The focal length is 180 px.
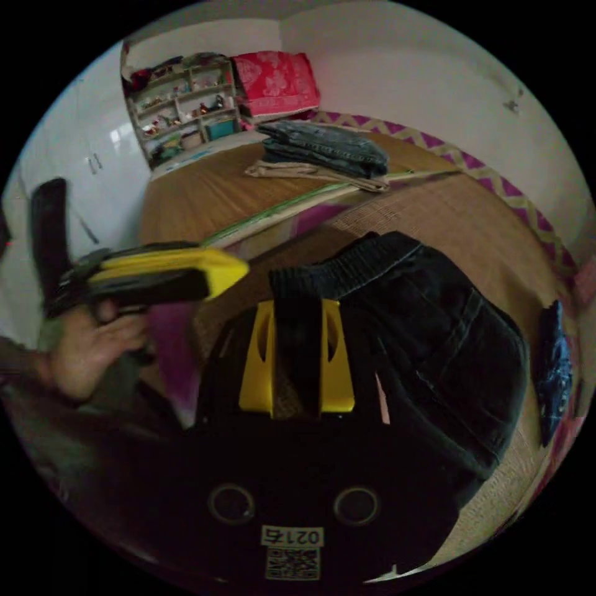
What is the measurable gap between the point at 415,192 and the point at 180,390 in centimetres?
74.7

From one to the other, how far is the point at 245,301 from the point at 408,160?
3.651 ft

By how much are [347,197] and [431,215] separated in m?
0.24

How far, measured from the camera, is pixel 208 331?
23.0 cm

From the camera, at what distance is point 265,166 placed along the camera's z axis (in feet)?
1.49

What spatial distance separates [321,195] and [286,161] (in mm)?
206

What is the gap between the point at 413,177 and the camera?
511 mm

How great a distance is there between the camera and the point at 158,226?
37.7 cm

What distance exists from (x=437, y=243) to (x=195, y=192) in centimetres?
70.8

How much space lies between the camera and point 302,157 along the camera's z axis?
0.42 m

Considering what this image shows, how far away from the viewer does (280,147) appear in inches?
15.97

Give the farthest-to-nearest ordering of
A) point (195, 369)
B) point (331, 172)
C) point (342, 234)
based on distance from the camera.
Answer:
point (331, 172)
point (342, 234)
point (195, 369)

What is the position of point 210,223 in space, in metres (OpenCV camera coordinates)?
(-0.210, -0.186, 0.355)

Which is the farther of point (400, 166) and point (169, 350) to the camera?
point (400, 166)

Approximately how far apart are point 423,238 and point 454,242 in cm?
10.3

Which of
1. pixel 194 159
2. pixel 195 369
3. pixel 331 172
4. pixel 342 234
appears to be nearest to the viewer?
pixel 195 369

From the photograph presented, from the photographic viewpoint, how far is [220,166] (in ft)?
1.94

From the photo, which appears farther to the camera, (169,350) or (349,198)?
(349,198)

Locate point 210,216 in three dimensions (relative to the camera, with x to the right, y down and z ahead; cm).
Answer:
(-22.0, -21.2, 36.8)

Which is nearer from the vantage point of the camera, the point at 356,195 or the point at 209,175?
the point at 356,195

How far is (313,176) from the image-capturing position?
43.6 cm

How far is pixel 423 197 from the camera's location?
41.7 cm

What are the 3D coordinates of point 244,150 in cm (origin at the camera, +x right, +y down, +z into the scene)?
(-30.9, -84.5, 73.0)
